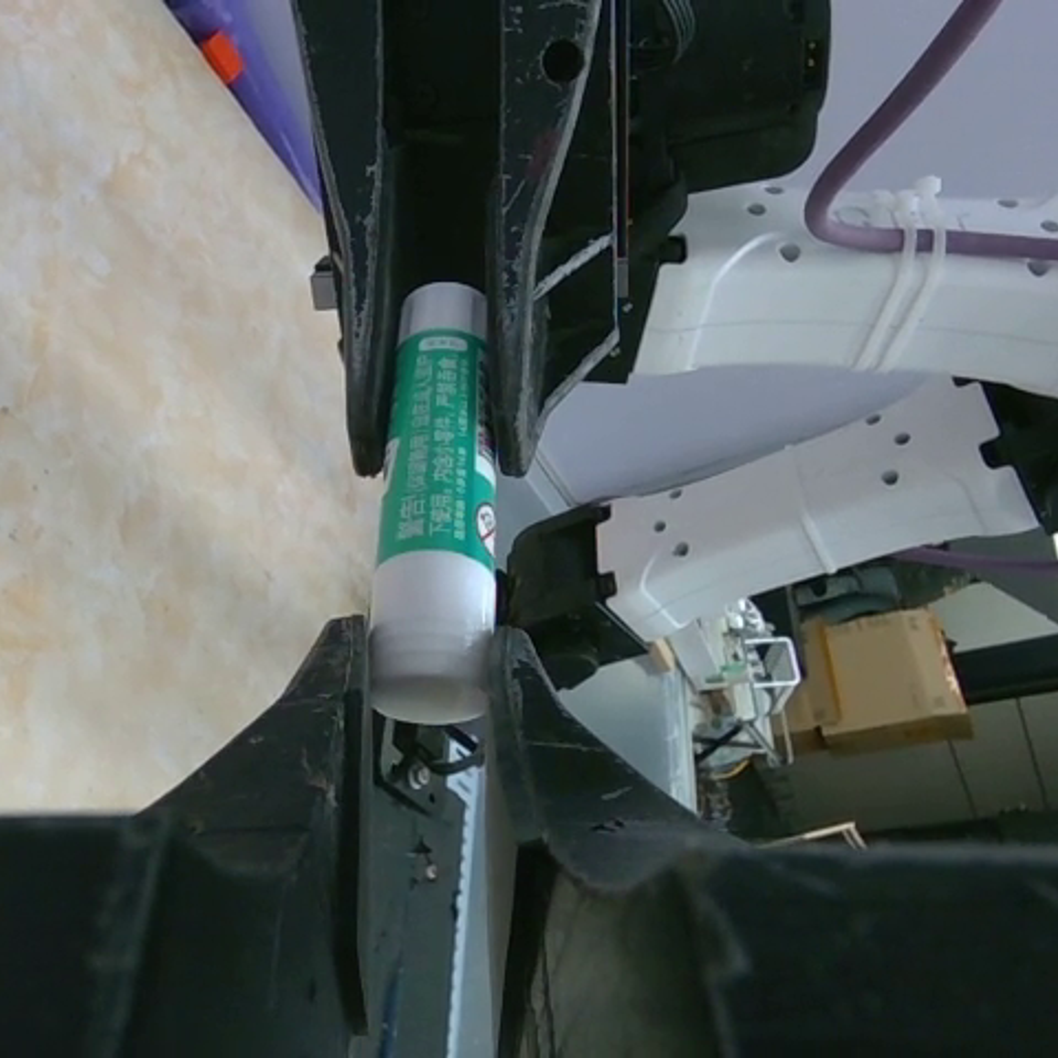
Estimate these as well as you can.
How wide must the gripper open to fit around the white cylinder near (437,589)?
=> about 0.018 metres
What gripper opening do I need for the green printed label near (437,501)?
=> about 0.017 metres
